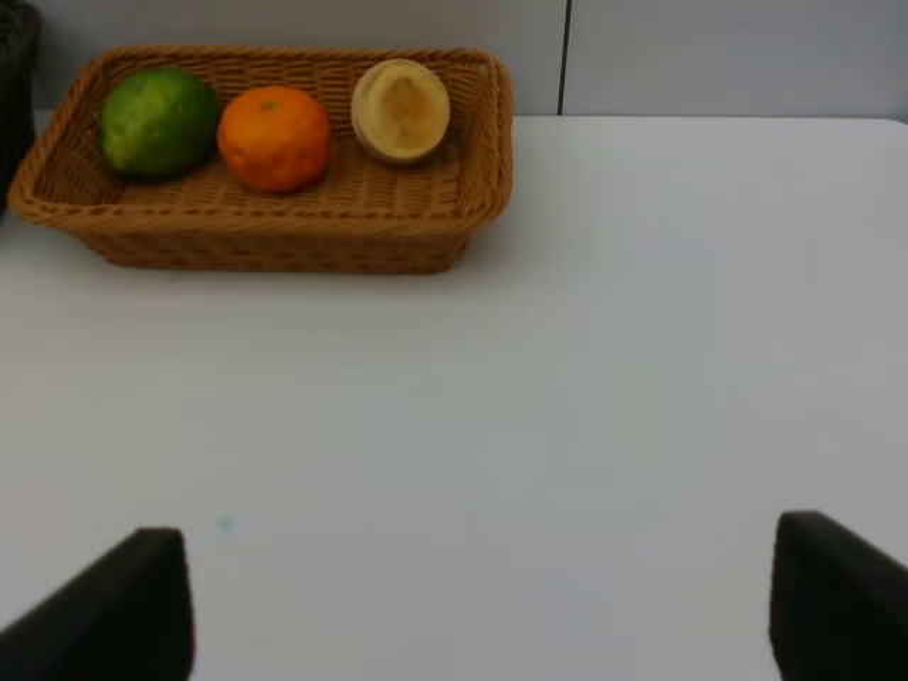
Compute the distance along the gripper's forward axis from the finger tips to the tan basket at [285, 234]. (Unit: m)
0.429
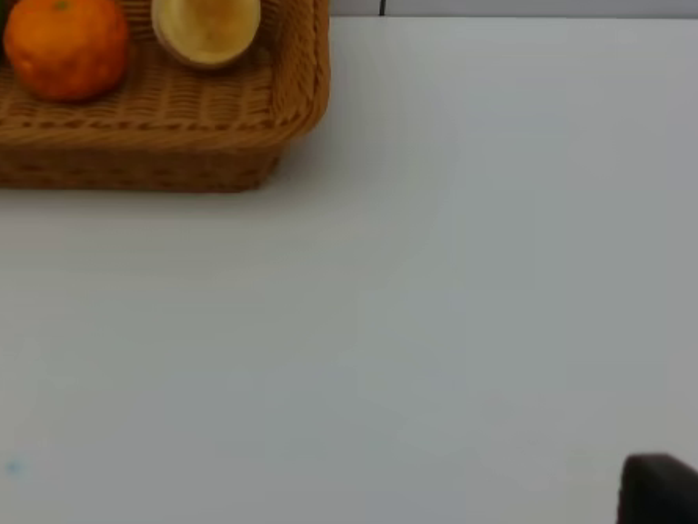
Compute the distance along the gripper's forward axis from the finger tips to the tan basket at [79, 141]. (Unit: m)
0.424
